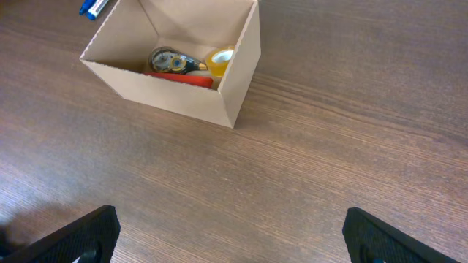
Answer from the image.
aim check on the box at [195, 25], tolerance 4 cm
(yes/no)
no
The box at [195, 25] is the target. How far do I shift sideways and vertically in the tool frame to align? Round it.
left: 6 cm, then up: 7 cm
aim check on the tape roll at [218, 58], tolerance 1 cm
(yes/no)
no
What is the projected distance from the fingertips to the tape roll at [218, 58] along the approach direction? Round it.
around 30 cm
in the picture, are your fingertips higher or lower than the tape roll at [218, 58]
lower
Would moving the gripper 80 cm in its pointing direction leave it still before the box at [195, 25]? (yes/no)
no
